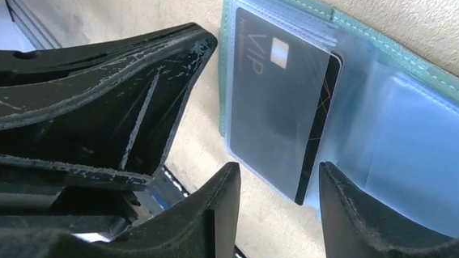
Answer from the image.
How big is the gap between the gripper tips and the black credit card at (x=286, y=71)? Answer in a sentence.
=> The black credit card lies roughly 4 cm from the fingertips.
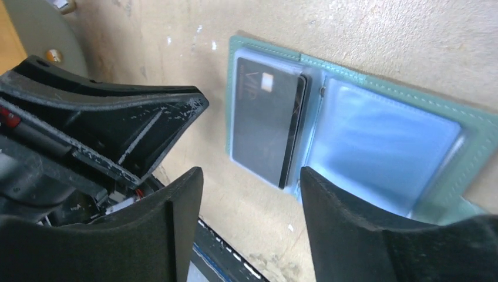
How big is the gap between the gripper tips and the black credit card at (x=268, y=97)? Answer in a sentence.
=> The black credit card lies roughly 5 cm from the fingertips.
